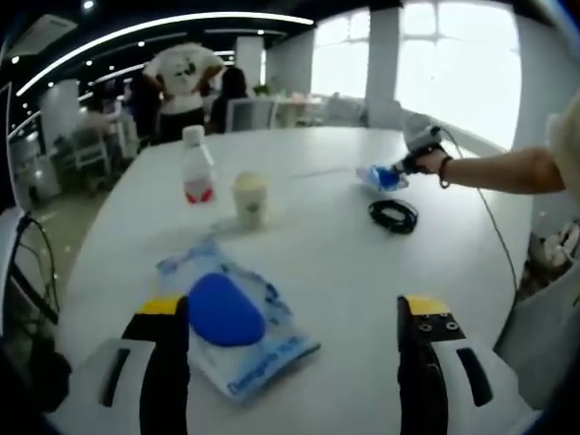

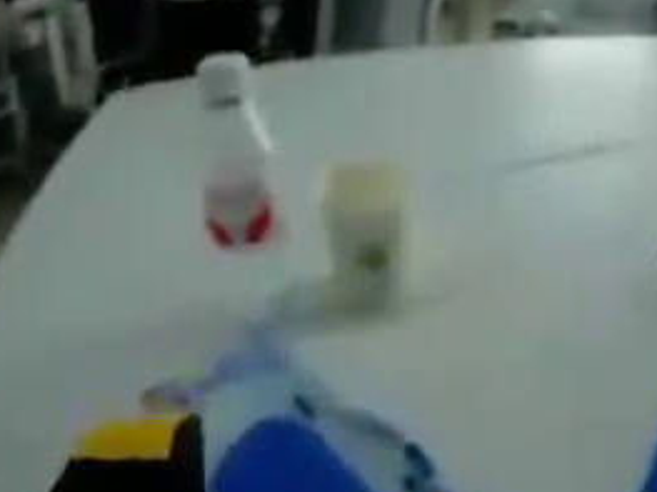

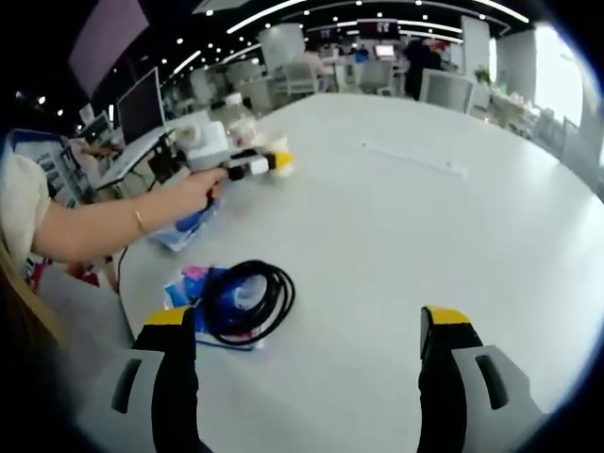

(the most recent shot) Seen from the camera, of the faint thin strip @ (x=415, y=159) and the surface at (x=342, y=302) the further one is the faint thin strip @ (x=415, y=159).
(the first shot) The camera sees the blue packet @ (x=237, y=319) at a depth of 0.20 meters.
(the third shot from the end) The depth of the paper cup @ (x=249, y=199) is 0.32 meters.
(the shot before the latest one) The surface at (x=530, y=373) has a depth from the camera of 0.29 meters.
